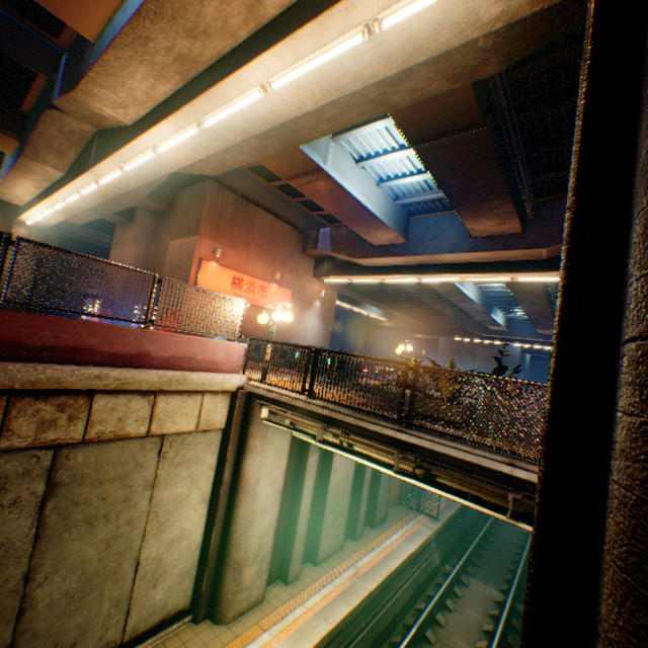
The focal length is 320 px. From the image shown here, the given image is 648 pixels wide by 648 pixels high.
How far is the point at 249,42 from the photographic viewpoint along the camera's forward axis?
6230 millimetres

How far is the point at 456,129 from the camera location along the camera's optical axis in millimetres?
8859

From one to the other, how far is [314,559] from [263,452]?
5.41m

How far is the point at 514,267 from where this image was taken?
1545 centimetres

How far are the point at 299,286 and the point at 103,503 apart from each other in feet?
56.4

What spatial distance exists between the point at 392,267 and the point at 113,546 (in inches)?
680

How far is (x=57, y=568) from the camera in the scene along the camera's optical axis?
612cm

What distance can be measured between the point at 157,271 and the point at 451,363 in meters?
17.2

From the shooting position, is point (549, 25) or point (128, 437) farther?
point (128, 437)

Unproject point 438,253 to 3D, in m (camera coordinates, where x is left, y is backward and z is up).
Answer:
(-5.79, -16.33, 3.55)

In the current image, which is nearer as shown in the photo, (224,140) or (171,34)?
(171,34)

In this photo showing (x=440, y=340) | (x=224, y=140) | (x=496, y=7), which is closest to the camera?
(x=496, y=7)

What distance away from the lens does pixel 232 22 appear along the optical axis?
6.01 meters

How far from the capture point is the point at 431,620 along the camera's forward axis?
1124 cm

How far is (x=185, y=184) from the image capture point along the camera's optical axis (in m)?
18.9

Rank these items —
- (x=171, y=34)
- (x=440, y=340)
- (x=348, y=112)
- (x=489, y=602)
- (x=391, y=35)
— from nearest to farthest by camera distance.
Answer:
(x=391, y=35), (x=171, y=34), (x=348, y=112), (x=489, y=602), (x=440, y=340)

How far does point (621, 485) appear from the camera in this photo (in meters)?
1.77

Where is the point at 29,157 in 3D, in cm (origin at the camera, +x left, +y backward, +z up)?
(1186, -1306, 671)

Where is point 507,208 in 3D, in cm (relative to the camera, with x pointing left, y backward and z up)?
(-707, -1247, 446)

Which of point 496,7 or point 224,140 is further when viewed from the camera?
point 224,140

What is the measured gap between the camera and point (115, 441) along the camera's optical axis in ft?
22.1

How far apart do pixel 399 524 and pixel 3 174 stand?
84.6ft

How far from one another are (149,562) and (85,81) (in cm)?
1181
